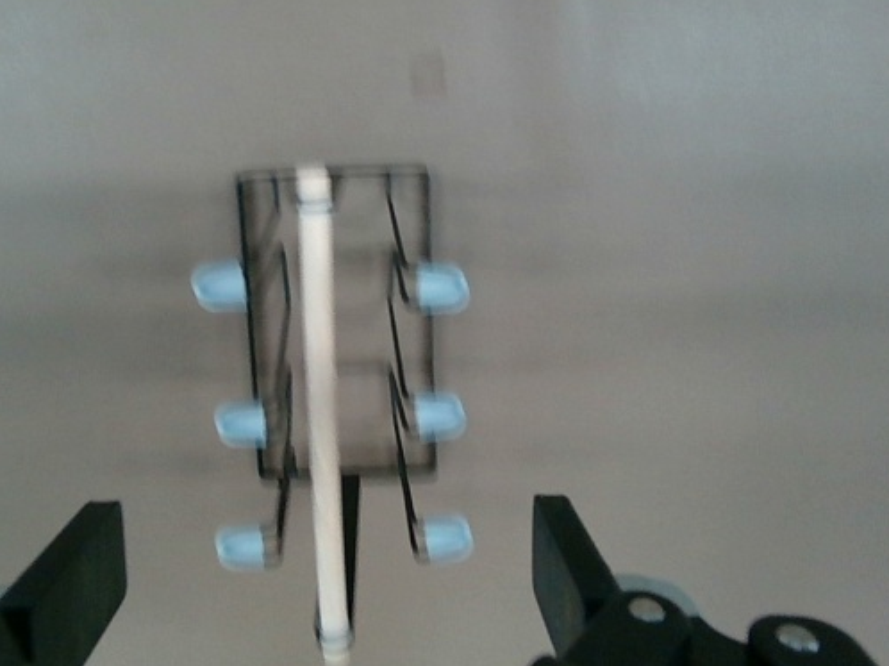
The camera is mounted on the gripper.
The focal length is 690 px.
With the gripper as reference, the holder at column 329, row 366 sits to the left.
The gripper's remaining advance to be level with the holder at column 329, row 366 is 6 inches.
